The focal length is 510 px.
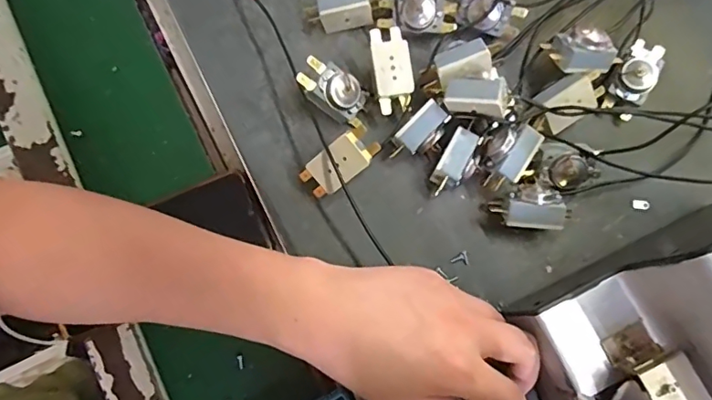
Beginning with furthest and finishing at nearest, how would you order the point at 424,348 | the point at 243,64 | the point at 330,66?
the point at 243,64, the point at 330,66, the point at 424,348

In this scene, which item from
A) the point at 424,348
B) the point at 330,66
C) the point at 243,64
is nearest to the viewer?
the point at 424,348

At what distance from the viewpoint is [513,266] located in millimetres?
366

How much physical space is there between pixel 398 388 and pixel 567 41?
26.3 centimetres

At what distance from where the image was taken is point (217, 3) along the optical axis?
1.350 ft

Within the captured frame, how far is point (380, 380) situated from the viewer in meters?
0.269

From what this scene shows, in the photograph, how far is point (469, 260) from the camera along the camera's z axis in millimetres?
365

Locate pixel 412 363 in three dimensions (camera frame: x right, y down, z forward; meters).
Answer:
(0.029, 0.085, 0.265)

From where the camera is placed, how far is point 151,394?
37.3cm

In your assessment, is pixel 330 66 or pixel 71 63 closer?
pixel 330 66

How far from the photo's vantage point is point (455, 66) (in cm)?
35.5

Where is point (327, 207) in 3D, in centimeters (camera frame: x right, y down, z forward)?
(-2.1, 0.6, 37.3)

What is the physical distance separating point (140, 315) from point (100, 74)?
0.733ft

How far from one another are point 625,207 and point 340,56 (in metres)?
0.244

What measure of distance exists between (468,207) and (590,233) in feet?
0.295

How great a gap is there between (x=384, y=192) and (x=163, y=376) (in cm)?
21.5

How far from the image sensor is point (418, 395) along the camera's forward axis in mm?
272

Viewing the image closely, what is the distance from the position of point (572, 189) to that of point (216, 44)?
0.295m

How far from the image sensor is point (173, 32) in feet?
1.431

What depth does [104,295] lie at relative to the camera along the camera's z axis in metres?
0.289

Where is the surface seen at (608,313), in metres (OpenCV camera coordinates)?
(0.139, 0.062, 0.280)

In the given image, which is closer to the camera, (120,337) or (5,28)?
(120,337)

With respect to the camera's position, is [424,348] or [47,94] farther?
[47,94]
